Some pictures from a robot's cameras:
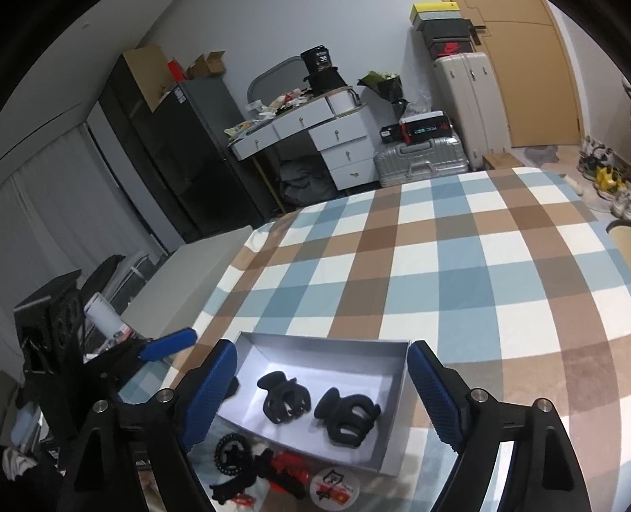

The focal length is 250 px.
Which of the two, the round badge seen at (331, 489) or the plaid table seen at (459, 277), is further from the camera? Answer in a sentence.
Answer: Of the pair the round badge seen at (331, 489) and the plaid table seen at (459, 277), the one farther out is the plaid table.
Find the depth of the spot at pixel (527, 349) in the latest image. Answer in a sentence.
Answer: The distance between the lens and the spot at pixel (527, 349) in the latest image is 15.3 cm.
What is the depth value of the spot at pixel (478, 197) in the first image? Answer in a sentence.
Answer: From where the picture was taken, the spot at pixel (478, 197) in the first image is about 36.0 cm away.
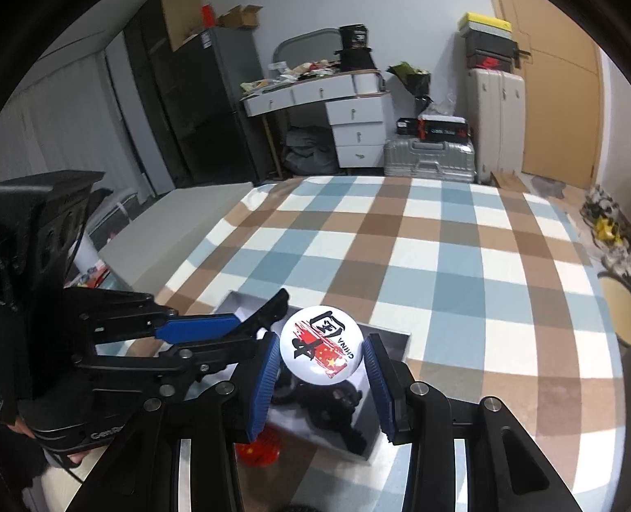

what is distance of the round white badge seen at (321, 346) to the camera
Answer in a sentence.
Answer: Along the camera's viewing axis, the round white badge seen at (321, 346) is 11.5 cm out.
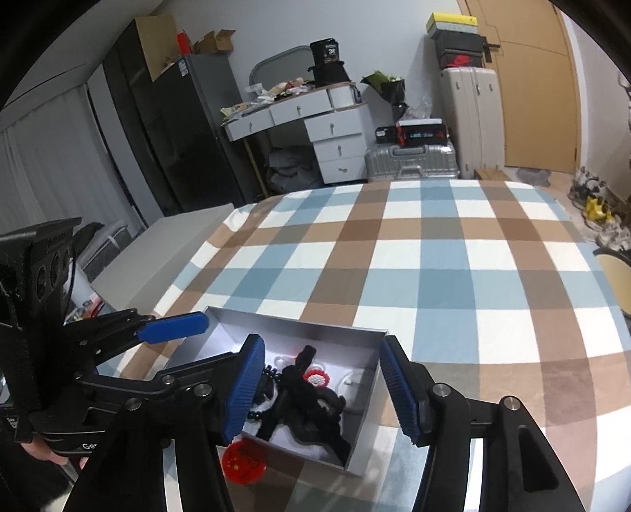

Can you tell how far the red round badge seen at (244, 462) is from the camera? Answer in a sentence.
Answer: The red round badge seen at (244, 462) appears at a camera distance of 14.8 cm.
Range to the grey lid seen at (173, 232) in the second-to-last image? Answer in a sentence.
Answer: The grey lid seen at (173, 232) in the second-to-last image has a depth from the camera of 45.9 cm.
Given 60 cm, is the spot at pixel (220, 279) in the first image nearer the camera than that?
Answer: Yes
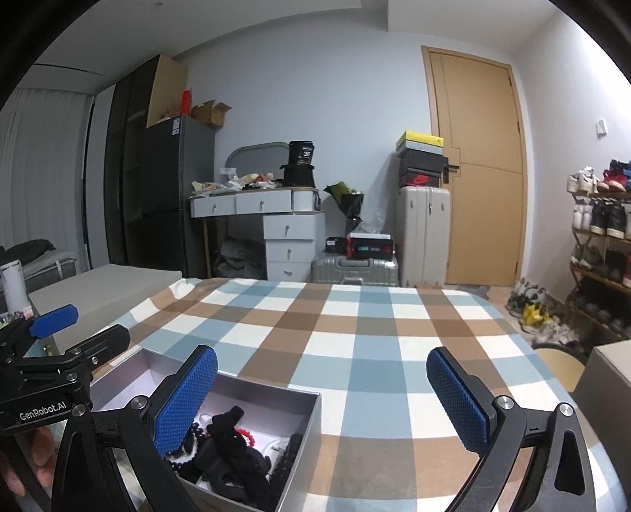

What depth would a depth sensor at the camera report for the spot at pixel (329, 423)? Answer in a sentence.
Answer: The spot at pixel (329, 423) has a depth from the camera of 18.8 cm.
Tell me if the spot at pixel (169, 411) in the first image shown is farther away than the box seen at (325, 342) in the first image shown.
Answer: No
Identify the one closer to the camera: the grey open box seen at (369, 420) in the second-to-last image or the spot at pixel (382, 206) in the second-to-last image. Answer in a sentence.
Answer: Of the grey open box seen at (369, 420) in the second-to-last image and the spot at pixel (382, 206) in the second-to-last image, the shallower in depth is the grey open box seen at (369, 420) in the second-to-last image.
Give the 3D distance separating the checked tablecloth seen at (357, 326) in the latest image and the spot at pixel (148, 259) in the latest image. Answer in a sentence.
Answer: A straight line from the checked tablecloth seen at (357, 326) in the latest image to the spot at pixel (148, 259) in the latest image would be 215.3 cm long.
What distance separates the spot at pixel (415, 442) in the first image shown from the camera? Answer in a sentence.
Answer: The spot at pixel (415, 442) in the first image shown is at a depth of 14.7 cm.
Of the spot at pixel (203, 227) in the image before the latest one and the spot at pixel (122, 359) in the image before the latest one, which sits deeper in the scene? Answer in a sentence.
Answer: Of the spot at pixel (203, 227) in the image before the latest one and the spot at pixel (122, 359) in the image before the latest one, the one with the larger depth is the spot at pixel (203, 227) in the image before the latest one.
